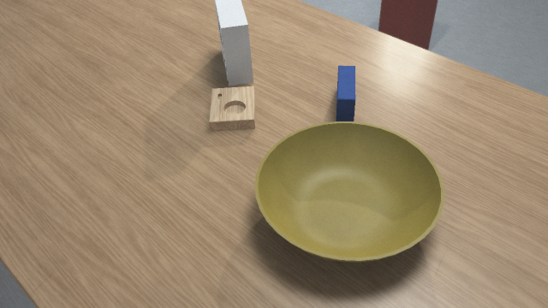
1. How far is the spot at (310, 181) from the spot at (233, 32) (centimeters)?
20.7
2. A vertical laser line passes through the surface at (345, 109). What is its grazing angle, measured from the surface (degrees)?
0
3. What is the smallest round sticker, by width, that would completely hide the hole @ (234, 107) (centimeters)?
2.6
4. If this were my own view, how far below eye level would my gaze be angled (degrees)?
44
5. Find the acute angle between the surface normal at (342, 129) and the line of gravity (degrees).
62
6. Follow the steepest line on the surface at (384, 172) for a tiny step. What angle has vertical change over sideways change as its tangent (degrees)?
33
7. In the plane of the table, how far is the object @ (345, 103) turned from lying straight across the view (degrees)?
84
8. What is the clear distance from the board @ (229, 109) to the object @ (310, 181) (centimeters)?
7.3
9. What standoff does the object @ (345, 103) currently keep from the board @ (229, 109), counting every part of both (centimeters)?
9.3
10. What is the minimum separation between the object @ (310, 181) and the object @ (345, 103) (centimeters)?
4.5
